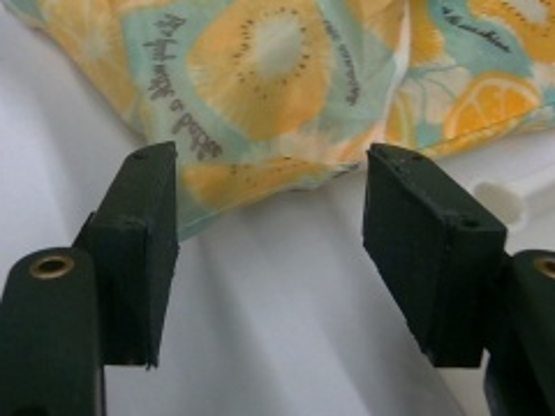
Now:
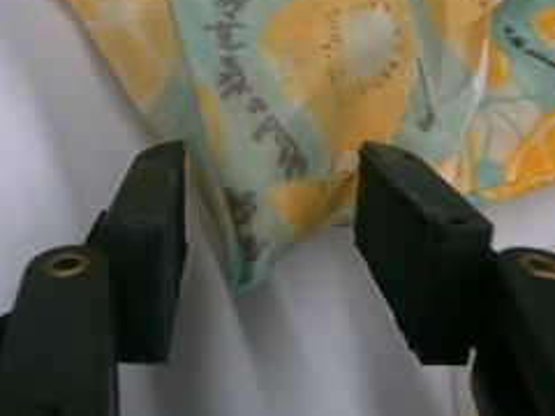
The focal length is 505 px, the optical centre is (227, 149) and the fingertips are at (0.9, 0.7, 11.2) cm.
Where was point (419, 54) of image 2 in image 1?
[343, 41]
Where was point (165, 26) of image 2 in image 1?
[124, 49]
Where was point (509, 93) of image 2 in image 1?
[444, 63]
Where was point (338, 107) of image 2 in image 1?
[260, 99]
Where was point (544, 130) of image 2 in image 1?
[477, 91]
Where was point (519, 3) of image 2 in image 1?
out of view
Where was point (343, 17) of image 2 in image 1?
[254, 25]
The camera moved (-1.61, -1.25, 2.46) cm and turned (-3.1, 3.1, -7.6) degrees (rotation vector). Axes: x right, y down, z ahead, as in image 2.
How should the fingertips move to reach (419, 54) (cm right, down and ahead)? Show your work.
Match in image 1: (343, 41)
Lens distortion: small
Corrected for the turn = (343, 41) rotated by (3.1, -3.1, 7.6) degrees = (331, 28)
Parallax in x = 331 - 419 = -88 px
Pixels from centre = 331 - 227 = 104 px
Depth = (focal length * move right - pixels from centre * move ahead) / parallax = (505 * (-1.61) - 104 * 2.46) / (-88) = (-813.05 - 255.84) / (-88) = -1068.89 / (-88) = 12.1 cm
Right of the camera = (x - centre x) * depth / focal length = (419 - 227) * 12.1 / 505 = 4.6 cm
Down from the camera = (y - centre y) * depth / focal length = (54 - 149) * 12.1 / 505 = -2.3 cm
Offset = (right, down, depth) - fingertips = (4.6, -2.3, 12.1) - (0.9, 0.7, 11.2) = (3.7, -3.0, 0.9) cm
Would the fingertips close on that exact spot? no
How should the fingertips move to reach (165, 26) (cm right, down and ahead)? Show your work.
Match in image 1: (124, 49)
Lens distortion: small
Corrected for the turn = (124, 49) rotated by (3.1, -3.1, 7.6) degrees = (110, 4)
Parallax in x = 110 - 165 = -55 px
Pixels from centre = 110 - 227 = -117 px
Depth = (focal length * move right - pixels from centre * move ahead) / parallax = (505 * (-1.61) - (-117) * 2.46) / (-55) = (-813.05 - (-287.82)) / (-55) = -525.23 / (-55) = 9.5 cm
Right of the camera = (x - centre x) * depth / focal length = (165 - 227) * 9.5 / 505 = -1.2 cm
Down from the camera = (y - centre y) * depth / focal length = (26 - 149) * 9.5 / 505 = -2.3 cm
Offset = (right, down, depth) - fingertips = (-1.2, -2.3, 9.5) - (0.9, 0.7, 11.2) = (-2.1, -3.0, -1.7) cm
Would the fingertips close on that exact spot? no
